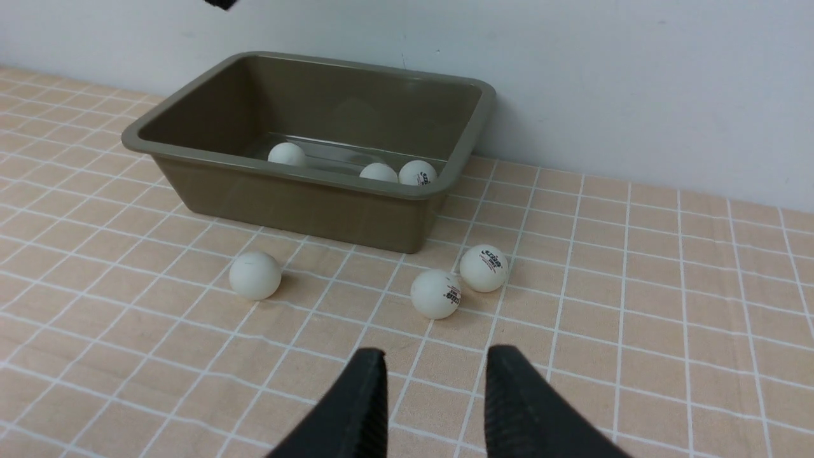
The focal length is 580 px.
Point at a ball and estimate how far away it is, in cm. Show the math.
Pixel: (255, 271)
Edges: (232, 264), (278, 286)
Apparent size = sqrt((278 - 232)^2 + (286 - 264)^2) = 51 px
Actual size: about 4.0 cm
Distance from the camera = focal length * actual size / apparent size = 580 * 4.0 / 51 = 45.5 cm
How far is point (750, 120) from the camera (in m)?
0.550
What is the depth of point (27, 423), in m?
0.393
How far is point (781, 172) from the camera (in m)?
0.570
